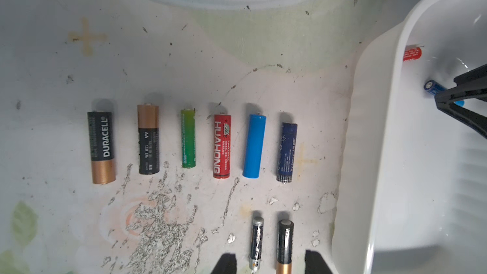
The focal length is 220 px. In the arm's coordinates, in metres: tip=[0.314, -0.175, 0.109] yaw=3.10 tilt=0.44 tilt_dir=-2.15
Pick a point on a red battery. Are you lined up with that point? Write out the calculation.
Red battery: at (221, 119)
Spot straight below the gripper: (244, 179)
Gap right in the picture ≈ -0.018 m
Gap up in the picture ≈ 0.049 m
Picture right, in the arm's axes = (cos(yaw), sin(yaw)) = (cos(3.10), sin(3.10)) = (-0.999, 0.042)
Picture up, in the arm's axes = (-sin(yaw), cos(yaw)) = (-0.042, -0.999)
Move = gap right × picture right + gap up × picture up = -0.018 × (-0.999, 0.042) + 0.049 × (-0.042, -0.999) = (0.016, -0.050) m
New position = tip + move = (0.314, -0.175) + (0.016, -0.050) = (0.330, -0.225) m
Length of the move = √(0.016² + (-0.050)²) = 0.052 m
Lined up (within 0.02 m)? 0.052 ≥ 0.02, so no
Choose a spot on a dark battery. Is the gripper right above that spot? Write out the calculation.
Dark battery: at (147, 111)
Spot straight below the gripper: (244, 179)
Gap right in the picture ≈ -0.069 m
Gap up in the picture ≈ 0.056 m
Picture right, in the arm's axes = (cos(yaw), sin(yaw)) = (cos(3.10), sin(3.10)) = (-0.999, 0.042)
Picture up, in the arm's axes = (-sin(yaw), cos(yaw)) = (-0.042, -0.999)
Move = gap right × picture right + gap up × picture up = -0.069 × (-0.999, 0.042) + 0.056 × (-0.042, -0.999) = (0.067, -0.059) m
New position = tip + move = (0.314, -0.175) + (0.067, -0.059) = (0.381, -0.234) m
Length of the move = √(0.067² + (-0.059)²) = 0.089 m
Lined up (within 0.02 m)? 0.089 ≥ 0.02, so no
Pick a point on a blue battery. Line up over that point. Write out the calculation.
Blue battery: at (256, 120)
Spot straight below the gripper: (244, 179)
Gap right in the picture ≈ 0.009 m
Gap up in the picture ≈ 0.048 m
Picture right, in the arm's axes = (cos(yaw), sin(yaw)) = (cos(3.10), sin(3.10)) = (-0.999, 0.042)
Picture up, in the arm's axes = (-sin(yaw), cos(yaw)) = (-0.042, -0.999)
Move = gap right × picture right + gap up × picture up = 0.009 × (-0.999, 0.042) + 0.048 × (-0.042, -0.999) = (-0.011, -0.048) m
New position = tip + move = (0.314, -0.175) + (-0.011, -0.048) = (0.303, -0.223) m
Length of the move = √((-0.011)² + (-0.048)²) = 0.049 m
Lined up before moving (within 0.02 m)? 0.049 ≥ 0.02, so no
